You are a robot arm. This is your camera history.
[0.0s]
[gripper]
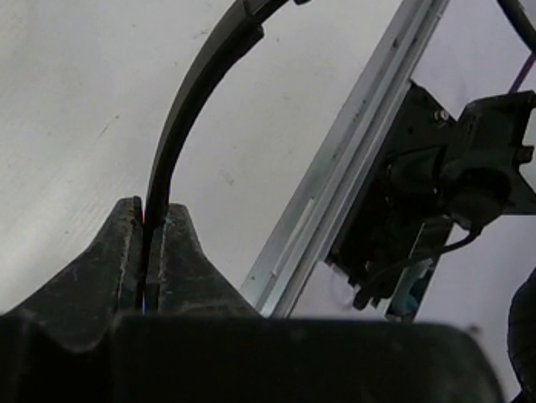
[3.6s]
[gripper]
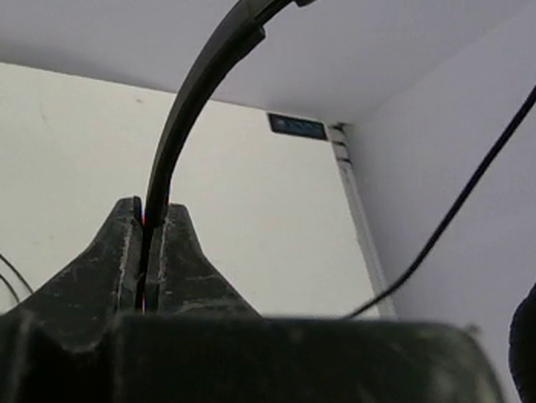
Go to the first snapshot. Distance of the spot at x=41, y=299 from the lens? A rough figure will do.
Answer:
About 86 millimeters.
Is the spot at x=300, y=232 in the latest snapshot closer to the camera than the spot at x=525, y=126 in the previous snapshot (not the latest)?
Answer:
Nope.
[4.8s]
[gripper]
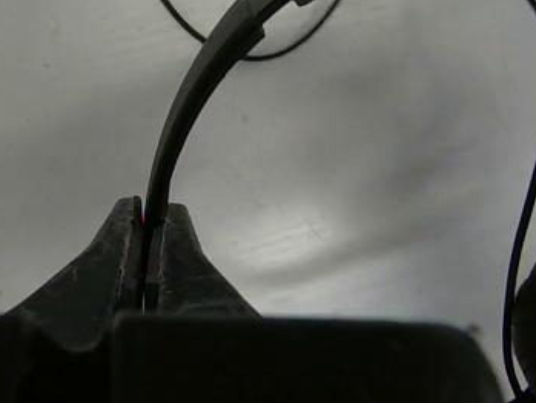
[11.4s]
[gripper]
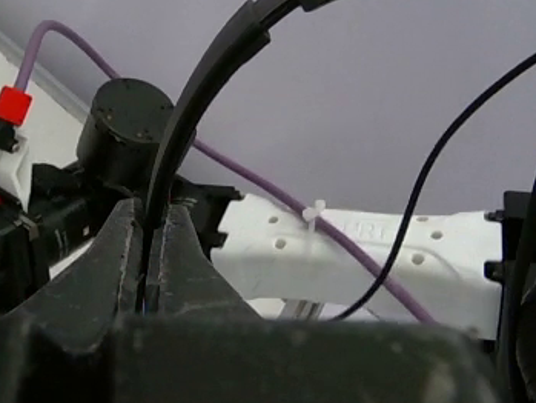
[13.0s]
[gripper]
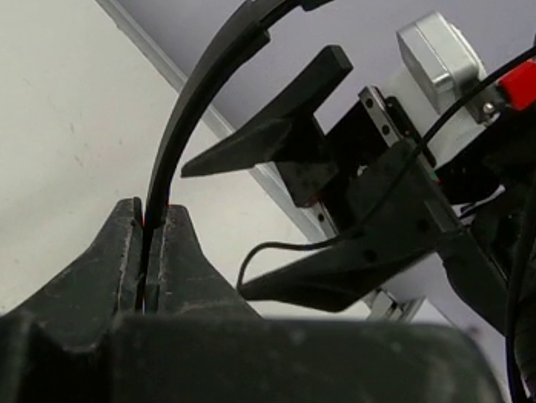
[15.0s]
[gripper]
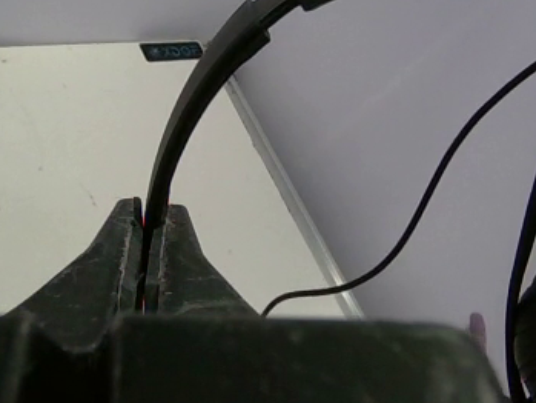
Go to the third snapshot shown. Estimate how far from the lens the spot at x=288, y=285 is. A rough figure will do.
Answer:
About 277 millimeters.
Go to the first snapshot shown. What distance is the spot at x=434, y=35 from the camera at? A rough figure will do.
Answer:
About 626 millimeters.
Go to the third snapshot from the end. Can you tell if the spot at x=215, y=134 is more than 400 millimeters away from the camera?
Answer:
Yep.
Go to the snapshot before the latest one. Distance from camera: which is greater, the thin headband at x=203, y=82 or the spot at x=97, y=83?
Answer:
The spot at x=97, y=83.
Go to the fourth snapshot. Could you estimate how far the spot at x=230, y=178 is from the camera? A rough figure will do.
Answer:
About 839 millimeters.
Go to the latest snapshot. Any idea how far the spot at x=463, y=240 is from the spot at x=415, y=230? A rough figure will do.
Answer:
About 62 millimeters.
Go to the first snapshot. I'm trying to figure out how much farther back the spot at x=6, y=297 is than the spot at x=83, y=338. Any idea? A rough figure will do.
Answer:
About 299 millimeters.
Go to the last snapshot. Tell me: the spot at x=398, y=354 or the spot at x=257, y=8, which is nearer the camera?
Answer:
The spot at x=398, y=354.
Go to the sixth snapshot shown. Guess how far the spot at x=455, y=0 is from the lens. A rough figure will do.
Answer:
About 705 millimeters.
